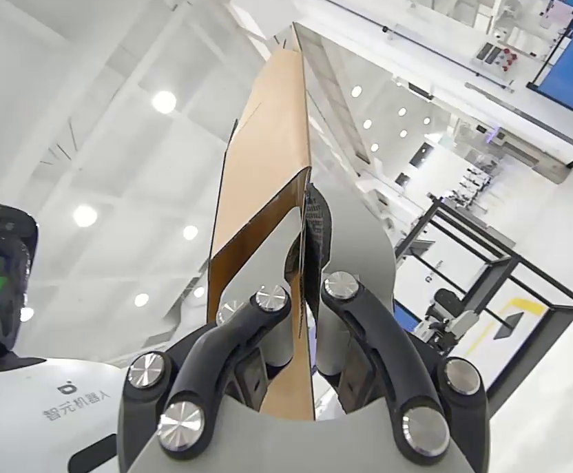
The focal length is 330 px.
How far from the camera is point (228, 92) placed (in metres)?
4.284

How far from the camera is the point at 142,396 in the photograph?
0.074 meters

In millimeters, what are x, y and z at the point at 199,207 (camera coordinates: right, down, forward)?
(-1358, -452, 5183)

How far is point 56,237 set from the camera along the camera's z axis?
3.959 meters

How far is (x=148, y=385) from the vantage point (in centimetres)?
7.5

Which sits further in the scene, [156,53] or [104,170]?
[104,170]

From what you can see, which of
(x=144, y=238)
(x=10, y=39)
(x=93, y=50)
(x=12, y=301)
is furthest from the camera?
(x=144, y=238)

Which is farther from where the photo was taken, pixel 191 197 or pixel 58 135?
pixel 191 197

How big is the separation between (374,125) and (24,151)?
5006mm

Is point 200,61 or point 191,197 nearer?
point 200,61

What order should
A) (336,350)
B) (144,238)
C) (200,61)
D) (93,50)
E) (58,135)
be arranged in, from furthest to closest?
(144,238), (200,61), (58,135), (93,50), (336,350)

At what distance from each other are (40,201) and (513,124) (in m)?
5.350

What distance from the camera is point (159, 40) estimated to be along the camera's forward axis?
328.5cm

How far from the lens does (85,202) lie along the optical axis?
3.944 m

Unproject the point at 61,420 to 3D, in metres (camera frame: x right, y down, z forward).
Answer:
(-0.234, 0.190, 0.375)

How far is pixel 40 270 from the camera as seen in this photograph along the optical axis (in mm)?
4037

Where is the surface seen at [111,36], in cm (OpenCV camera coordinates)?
(-167.3, -187.7, 303.0)

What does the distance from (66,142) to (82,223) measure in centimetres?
101.0

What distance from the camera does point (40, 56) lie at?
281.8cm

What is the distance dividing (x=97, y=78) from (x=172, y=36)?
86.3cm

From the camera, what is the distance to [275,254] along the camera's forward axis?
10.7cm

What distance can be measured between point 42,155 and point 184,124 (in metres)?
1.505

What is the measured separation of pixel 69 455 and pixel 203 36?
400.6 centimetres
